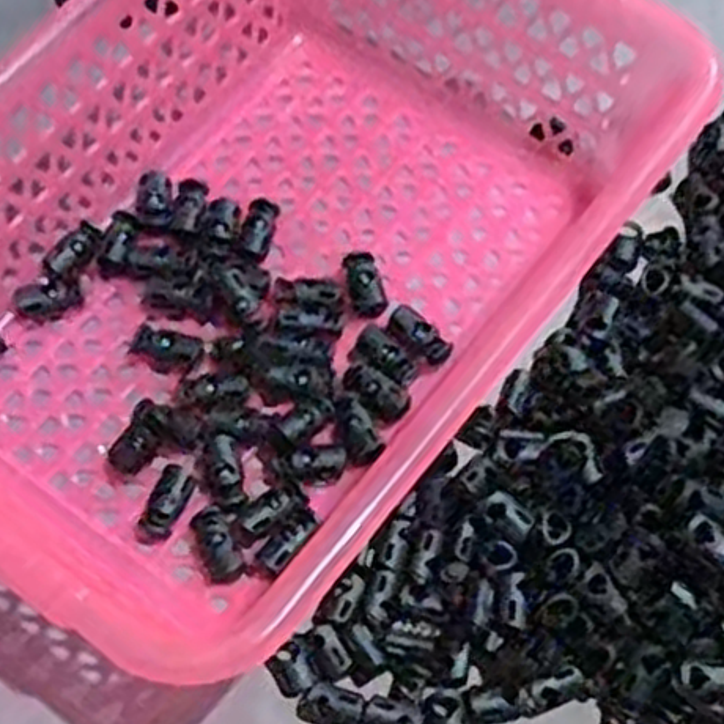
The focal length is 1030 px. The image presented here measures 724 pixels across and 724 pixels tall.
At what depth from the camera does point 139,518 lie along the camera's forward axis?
0.375 metres

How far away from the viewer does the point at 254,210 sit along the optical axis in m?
0.439

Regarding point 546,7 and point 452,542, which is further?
point 546,7

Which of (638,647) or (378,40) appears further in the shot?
(378,40)

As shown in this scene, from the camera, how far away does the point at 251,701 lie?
0.338 meters

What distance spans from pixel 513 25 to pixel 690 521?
0.217 m

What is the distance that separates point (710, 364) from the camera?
0.389 metres

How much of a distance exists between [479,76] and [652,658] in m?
0.255

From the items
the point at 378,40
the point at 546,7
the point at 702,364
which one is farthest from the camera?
the point at 378,40

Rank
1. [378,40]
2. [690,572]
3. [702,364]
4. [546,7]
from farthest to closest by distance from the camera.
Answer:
[378,40], [546,7], [702,364], [690,572]

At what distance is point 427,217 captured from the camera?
0.449m

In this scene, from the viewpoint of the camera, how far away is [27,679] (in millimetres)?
346

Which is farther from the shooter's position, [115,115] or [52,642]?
[115,115]

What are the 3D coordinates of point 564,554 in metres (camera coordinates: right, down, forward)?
(0.068, 0.065, 0.345)

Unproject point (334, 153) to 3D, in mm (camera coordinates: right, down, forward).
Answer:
(-13, -89, 468)

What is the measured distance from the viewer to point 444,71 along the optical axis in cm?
46.7

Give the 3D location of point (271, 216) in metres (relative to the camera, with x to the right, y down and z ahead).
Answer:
(-0.038, -0.059, 0.441)

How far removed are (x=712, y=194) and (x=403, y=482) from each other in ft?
0.709

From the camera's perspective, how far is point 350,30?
1.604 ft

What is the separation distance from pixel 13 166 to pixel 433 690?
0.251 m

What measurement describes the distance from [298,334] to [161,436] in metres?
0.067

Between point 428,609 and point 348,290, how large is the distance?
136mm

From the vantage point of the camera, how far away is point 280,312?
411 mm
